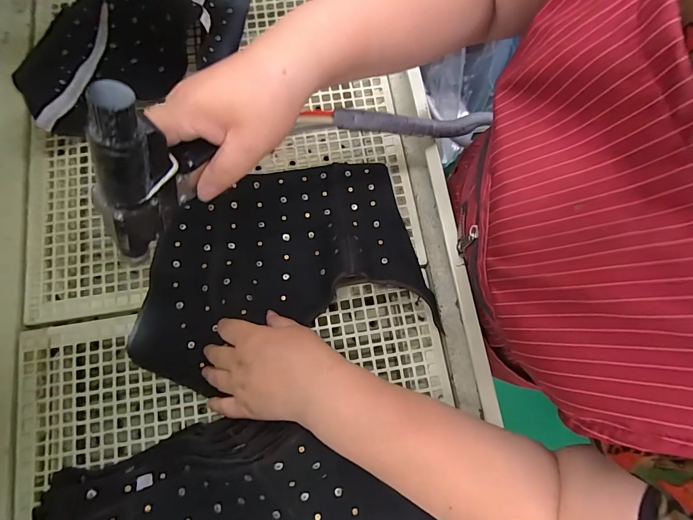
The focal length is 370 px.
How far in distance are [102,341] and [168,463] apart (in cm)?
14.9

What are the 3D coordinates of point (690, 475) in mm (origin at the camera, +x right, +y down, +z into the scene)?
(147, 92, 157)

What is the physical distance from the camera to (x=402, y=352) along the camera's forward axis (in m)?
0.395

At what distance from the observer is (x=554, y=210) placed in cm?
21.0

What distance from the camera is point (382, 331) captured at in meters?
0.399

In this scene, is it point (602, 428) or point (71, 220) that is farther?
point (71, 220)

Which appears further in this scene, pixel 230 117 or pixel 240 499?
pixel 240 499

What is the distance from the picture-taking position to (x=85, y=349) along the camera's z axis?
0.389 metres

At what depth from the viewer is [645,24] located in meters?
0.152

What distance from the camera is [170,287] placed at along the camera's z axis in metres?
0.400

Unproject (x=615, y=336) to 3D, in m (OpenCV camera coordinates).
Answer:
(0.132, 0.037, 0.180)

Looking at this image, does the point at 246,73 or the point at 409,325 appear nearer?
the point at 246,73

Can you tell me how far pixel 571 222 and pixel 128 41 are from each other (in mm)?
544

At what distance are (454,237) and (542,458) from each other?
20.9 cm

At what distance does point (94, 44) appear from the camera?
0.469 m

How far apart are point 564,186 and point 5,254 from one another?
0.546 metres

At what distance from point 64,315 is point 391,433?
14.60 inches

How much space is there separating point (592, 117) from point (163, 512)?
427 millimetres

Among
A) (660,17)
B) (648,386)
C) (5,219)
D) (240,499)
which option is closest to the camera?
(660,17)

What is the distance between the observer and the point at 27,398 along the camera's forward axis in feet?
1.240

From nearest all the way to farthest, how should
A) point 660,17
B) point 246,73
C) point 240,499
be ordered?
point 660,17, point 246,73, point 240,499

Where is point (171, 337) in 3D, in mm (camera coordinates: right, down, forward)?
(-187, 83, 393)

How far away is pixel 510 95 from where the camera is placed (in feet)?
0.786
